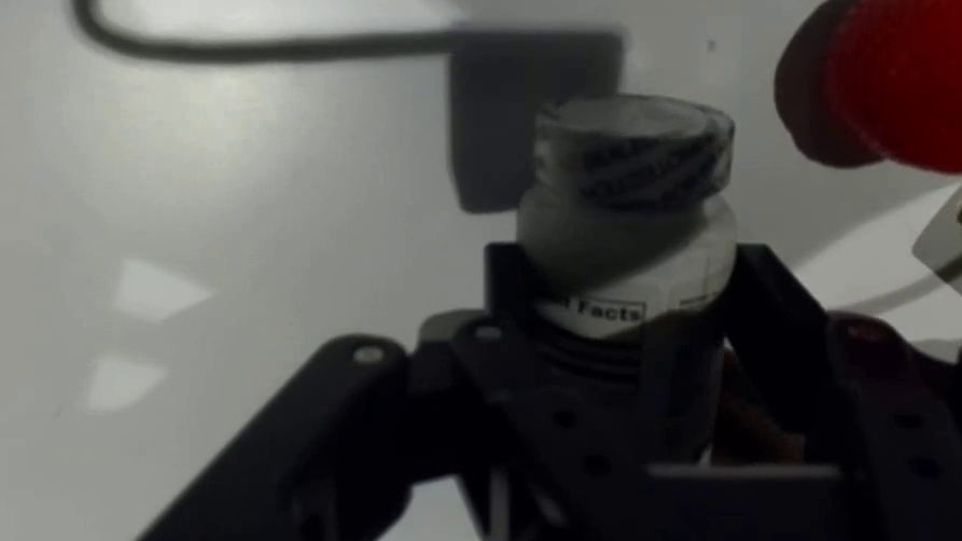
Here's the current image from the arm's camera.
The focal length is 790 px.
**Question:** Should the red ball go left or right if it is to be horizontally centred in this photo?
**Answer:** left

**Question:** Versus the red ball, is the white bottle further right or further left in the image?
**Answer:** left

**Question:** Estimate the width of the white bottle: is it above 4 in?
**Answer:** no

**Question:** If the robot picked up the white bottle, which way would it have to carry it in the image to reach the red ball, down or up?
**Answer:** up

